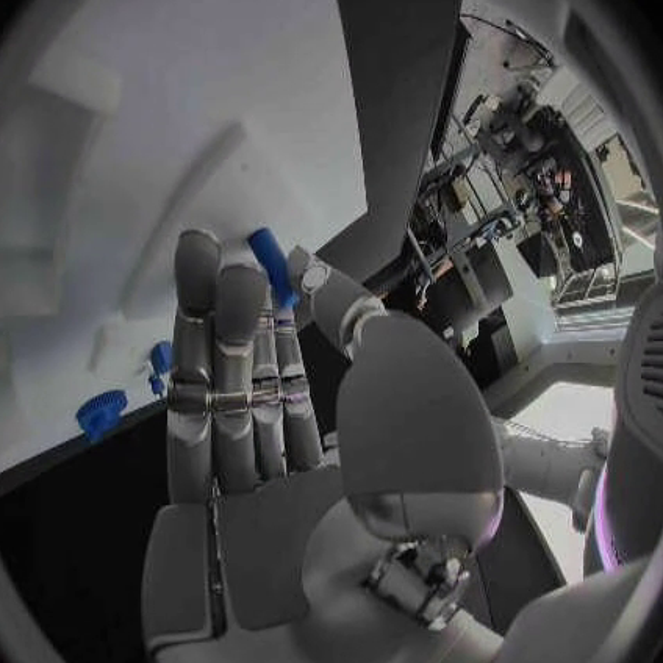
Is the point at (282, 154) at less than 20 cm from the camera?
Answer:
yes
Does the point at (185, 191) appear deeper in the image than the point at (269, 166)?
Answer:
no
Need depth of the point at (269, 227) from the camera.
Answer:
~13 cm
